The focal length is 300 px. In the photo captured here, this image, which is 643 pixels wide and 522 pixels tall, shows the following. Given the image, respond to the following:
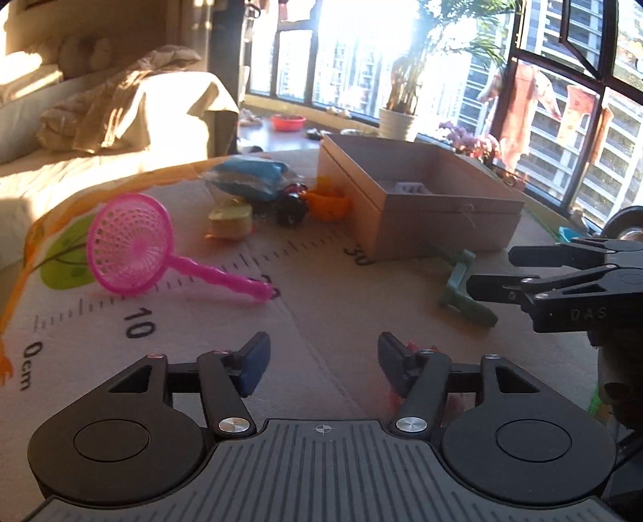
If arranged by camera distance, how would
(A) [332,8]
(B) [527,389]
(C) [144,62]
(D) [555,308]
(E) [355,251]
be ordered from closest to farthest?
(B) [527,389] < (D) [555,308] < (E) [355,251] < (C) [144,62] < (A) [332,8]

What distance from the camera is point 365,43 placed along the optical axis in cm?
227.5

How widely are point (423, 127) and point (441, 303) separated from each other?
7.220ft

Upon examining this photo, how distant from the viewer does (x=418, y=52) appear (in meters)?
1.61

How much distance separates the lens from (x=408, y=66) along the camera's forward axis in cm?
169.1

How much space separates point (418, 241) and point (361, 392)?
0.523 feet

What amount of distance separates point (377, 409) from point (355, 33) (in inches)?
124.84

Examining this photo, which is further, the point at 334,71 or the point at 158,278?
the point at 334,71

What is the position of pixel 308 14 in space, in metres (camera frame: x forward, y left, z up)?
(2.269, 0.145, 2.553)

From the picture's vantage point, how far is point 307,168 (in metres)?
0.44

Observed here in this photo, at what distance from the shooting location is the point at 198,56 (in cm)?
86.6

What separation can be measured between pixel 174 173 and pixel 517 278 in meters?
0.43

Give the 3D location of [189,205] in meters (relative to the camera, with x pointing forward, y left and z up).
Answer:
(0.323, 0.156, 0.070)

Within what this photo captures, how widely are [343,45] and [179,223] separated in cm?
306.0

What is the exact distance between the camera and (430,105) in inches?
78.03

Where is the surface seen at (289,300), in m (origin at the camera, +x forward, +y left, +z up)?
(0.228, 0.025, -0.027)

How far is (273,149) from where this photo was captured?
2.21 meters

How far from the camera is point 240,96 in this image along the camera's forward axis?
1.45 meters

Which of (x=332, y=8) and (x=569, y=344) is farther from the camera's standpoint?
(x=332, y=8)

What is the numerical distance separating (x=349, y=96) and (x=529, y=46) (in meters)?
1.87

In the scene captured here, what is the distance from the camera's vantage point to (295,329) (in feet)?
0.68

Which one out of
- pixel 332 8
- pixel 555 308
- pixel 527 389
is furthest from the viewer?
pixel 332 8
